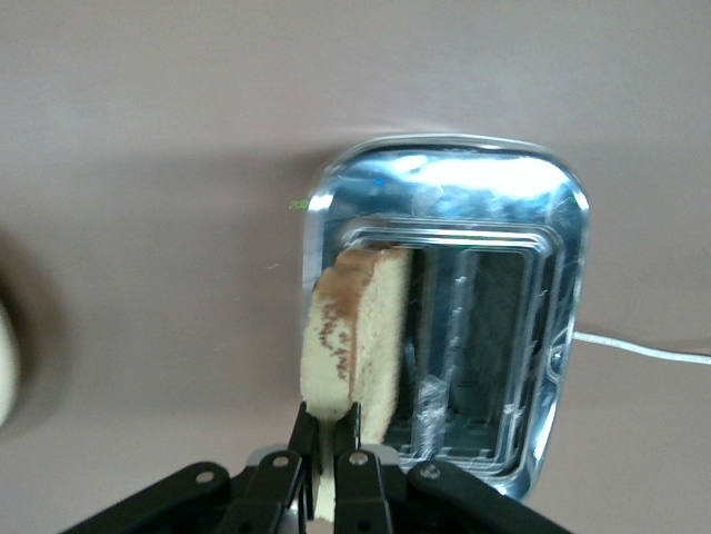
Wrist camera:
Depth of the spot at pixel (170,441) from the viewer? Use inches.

19.8 inches

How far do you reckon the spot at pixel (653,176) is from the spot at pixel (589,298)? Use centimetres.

12.7 centimetres

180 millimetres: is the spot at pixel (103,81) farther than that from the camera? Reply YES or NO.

YES

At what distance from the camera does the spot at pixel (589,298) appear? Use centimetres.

42.7 centimetres

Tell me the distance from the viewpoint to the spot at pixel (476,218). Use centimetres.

22.6 centimetres

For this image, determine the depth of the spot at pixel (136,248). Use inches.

17.1 inches

